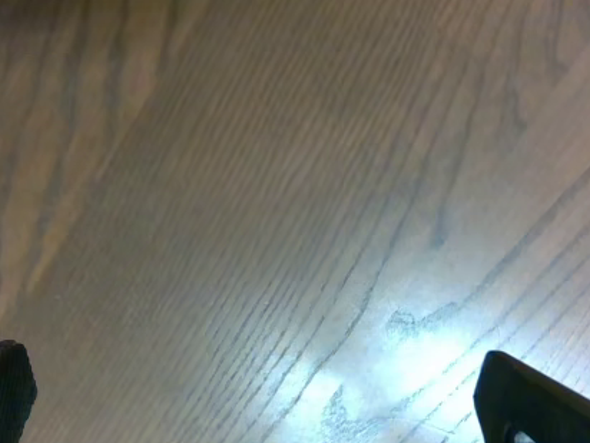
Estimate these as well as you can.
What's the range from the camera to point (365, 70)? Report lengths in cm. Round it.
The camera is 25 cm from point (365, 70).
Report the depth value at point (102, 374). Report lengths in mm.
Approximately 256 mm.
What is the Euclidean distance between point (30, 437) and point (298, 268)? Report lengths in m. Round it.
Roughly 0.19 m in a straight line.
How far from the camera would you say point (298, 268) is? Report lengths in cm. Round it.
Roughly 26 cm from the viewpoint.
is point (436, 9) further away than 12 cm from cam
Yes
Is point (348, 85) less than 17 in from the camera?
Yes
